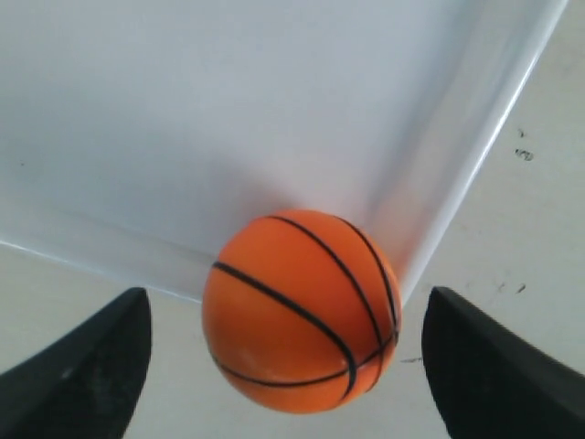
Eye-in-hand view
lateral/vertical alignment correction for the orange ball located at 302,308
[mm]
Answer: 3 mm right, then 7 mm up.
